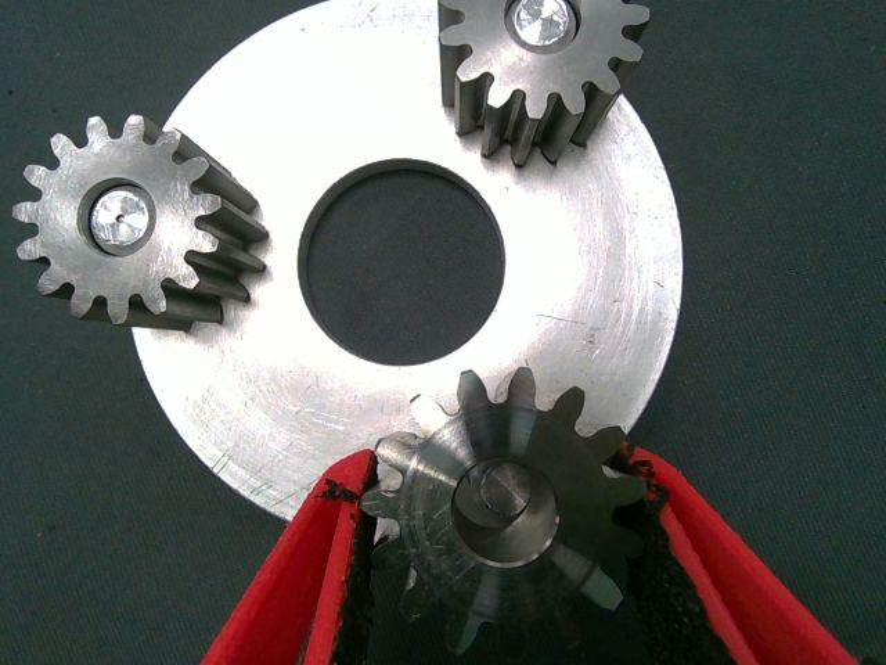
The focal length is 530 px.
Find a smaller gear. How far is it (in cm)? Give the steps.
Location: (146, 225)
Endpoints: (131, 325), (148, 121)
Span in the image = sqrt((148 - 131)^2 + (325 - 121)^2) = 205 px
Real span: about 4.3 cm
Distance = focal length * real span / span in the image = 530 * 4.3 / 205 = 11.1 cm
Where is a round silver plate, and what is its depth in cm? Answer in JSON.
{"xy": [337, 83], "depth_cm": 13.6}
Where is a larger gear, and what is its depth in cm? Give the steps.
Location: (503, 504)
Endpoints: (469, 373), (535, 620)
Span in the image = sqrt((535 - 469)^2 + (620 - 373)^2) = 256 px
Real span: about 3.6 cm
Distance = focal length * real span / span in the image = 530 * 3.6 / 256 = 7.5 cm
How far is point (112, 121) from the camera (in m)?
0.144
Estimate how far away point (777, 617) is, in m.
0.061
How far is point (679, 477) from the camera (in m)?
0.080
